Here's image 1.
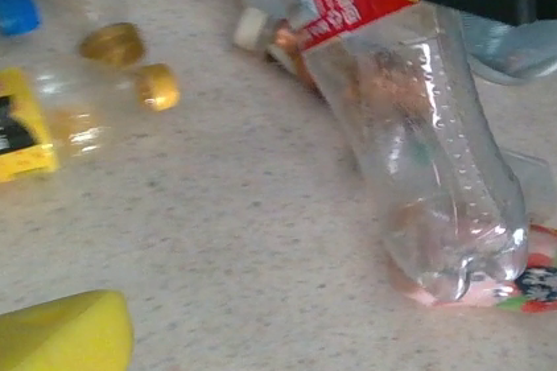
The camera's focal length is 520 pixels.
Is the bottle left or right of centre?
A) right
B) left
A

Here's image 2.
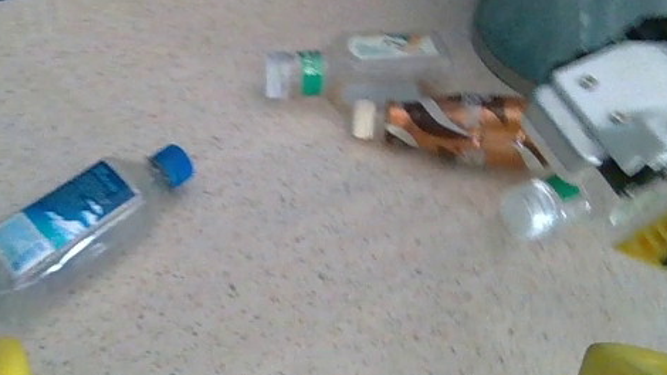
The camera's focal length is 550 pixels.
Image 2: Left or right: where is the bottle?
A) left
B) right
A

